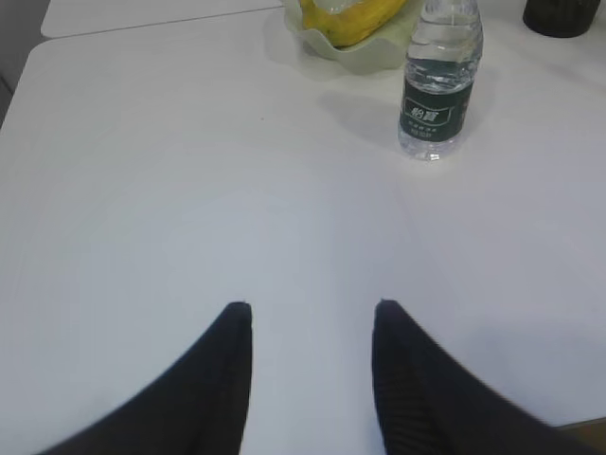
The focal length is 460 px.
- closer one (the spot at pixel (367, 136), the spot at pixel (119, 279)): spot at pixel (119, 279)
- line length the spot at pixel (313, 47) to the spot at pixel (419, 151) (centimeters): 19.9
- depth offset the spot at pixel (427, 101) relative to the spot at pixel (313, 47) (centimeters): -14.9
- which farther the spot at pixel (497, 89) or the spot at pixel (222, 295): spot at pixel (497, 89)
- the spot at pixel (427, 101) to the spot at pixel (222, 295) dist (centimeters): 23.9
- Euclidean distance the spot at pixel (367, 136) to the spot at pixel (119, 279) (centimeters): 27.2
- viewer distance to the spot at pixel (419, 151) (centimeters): 44.8
